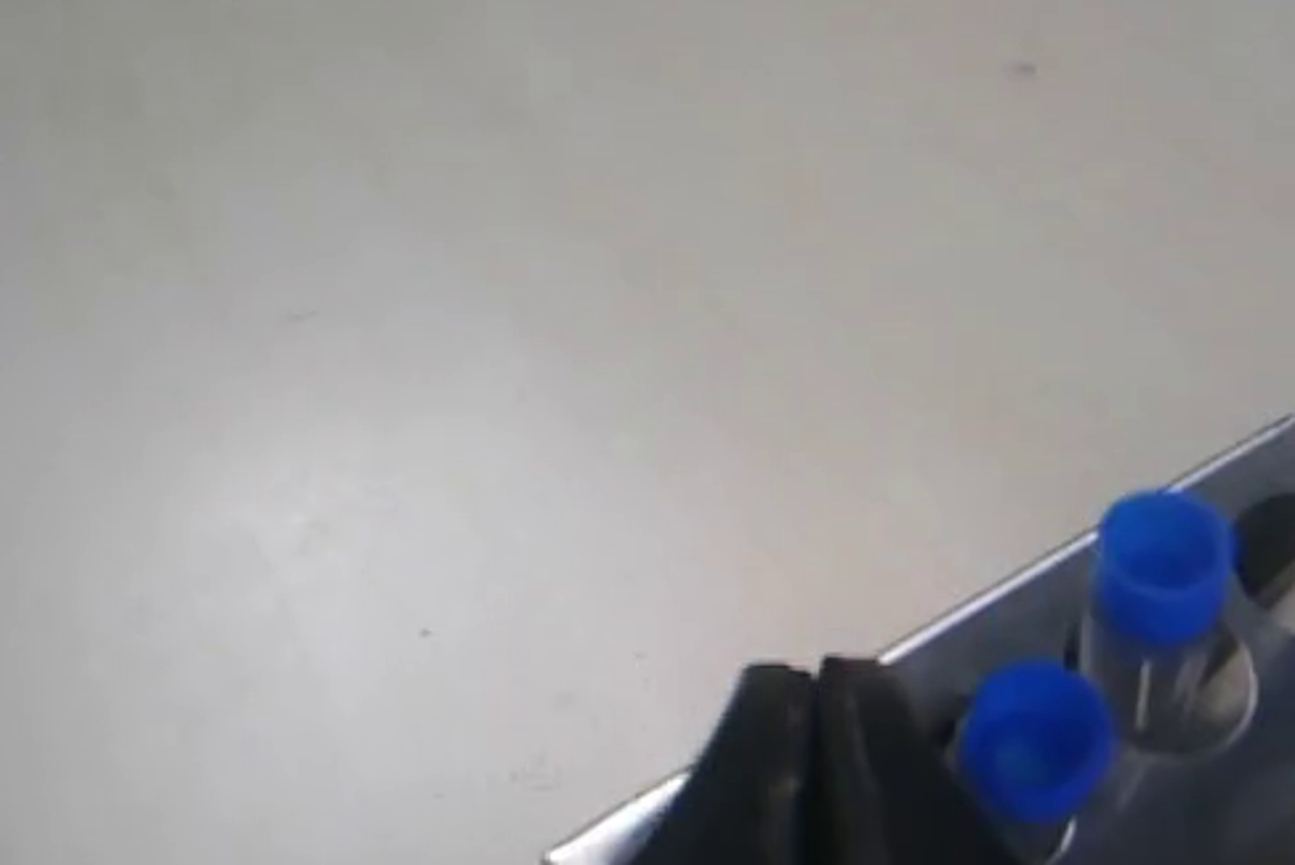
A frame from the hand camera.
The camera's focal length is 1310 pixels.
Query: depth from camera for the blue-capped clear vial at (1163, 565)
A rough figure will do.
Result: 120 millimetres.
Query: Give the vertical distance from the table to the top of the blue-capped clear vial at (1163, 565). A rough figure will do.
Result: 120 millimetres.
